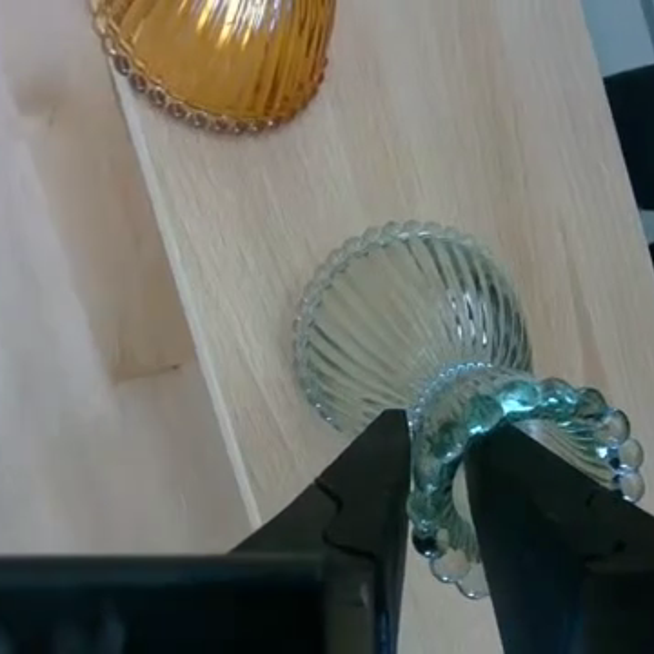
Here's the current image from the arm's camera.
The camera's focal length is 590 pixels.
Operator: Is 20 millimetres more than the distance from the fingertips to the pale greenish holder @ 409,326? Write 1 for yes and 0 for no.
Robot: 0
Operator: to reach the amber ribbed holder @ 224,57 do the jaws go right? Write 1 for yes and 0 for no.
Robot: 0
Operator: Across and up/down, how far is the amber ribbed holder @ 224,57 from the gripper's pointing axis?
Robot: left: 2.1 inches and up: 2.8 inches
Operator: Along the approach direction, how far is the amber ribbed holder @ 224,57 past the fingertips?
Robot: 2.8 inches
